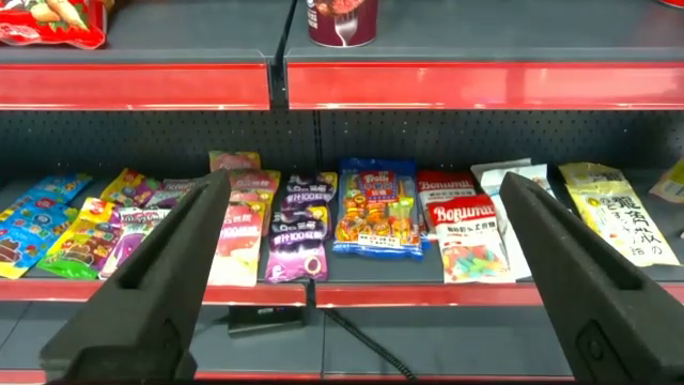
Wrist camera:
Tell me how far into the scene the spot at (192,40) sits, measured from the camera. 33.2 centimeters, roughly.
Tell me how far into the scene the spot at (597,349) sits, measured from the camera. 7.8 centimeters, roughly.
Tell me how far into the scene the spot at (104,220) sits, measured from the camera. 70.1 centimeters, roughly.
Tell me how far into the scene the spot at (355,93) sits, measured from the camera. 31.1 centimeters, roughly.
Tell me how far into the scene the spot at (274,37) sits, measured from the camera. 33.3 centimeters, roughly.
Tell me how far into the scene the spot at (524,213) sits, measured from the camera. 11.4 centimeters, roughly.
